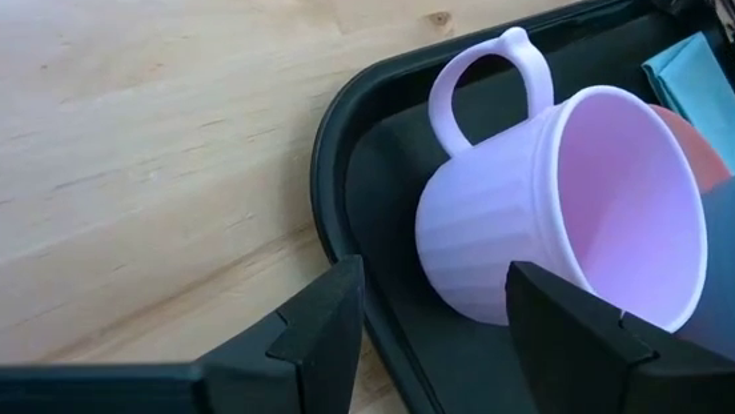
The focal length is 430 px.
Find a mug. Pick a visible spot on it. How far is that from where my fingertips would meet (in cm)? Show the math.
Where the fingertips would meet: at (436, 275), depth ≈ 11.0 cm
Mug: at (539, 222), depth ≈ 12.8 cm
Ahead = object depth − fingertip depth = 12.8 − 11.0 = 1.8 cm
Right of the fingertips ≈ 3.3 cm
Down from the fingertips ≈ -1.2 cm
Straight-line distance = √(ahead² + right² + down²) = √(1.8² + 3.3² + (-1.2)²) = 3.9 cm
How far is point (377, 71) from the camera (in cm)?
19.1
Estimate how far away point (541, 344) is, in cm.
8.5
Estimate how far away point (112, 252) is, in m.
0.143
